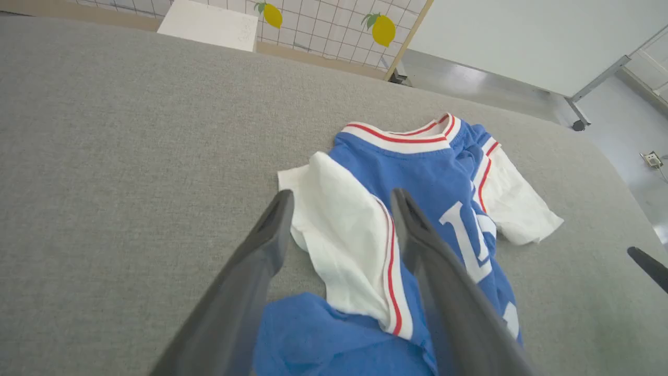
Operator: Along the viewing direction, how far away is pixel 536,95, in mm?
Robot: 1432 mm
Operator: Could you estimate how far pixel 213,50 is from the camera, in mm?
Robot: 306 mm
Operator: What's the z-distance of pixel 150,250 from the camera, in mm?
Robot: 176 mm
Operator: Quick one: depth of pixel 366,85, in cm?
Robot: 36.8 cm
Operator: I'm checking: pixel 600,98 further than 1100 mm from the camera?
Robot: yes
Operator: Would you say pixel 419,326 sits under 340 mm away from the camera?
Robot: yes
